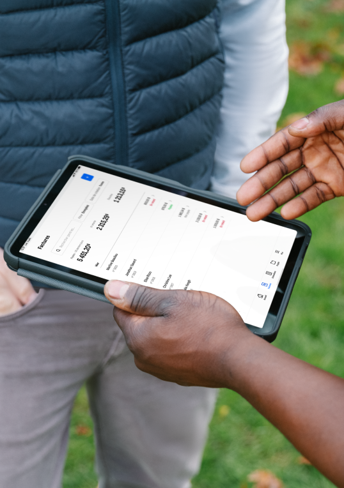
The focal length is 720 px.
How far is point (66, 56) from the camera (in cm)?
57.9
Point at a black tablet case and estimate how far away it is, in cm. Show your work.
Position in the image: (98, 287)
Edges: (9, 239), (303, 254)
Apparent size = sqrt((303 - 9)**2 + (254 - 239)**2) = 294 px
Actual size ~ 23.3 cm
Depth = focal length * actual size / apparent size = 720 * 23.3 / 294 = 57.1 cm
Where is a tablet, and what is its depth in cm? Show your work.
Position in the image: (158, 241)
Edges: (25, 218), (298, 269)
Apparent size = sqrt((298 - 25)**2 + (269 - 218)**2) = 278 px
Actual size ~ 22.9 cm
Depth = focal length * actual size / apparent size = 720 * 22.9 / 278 = 59.3 cm
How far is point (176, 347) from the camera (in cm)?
54.1
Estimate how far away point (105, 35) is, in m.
0.58
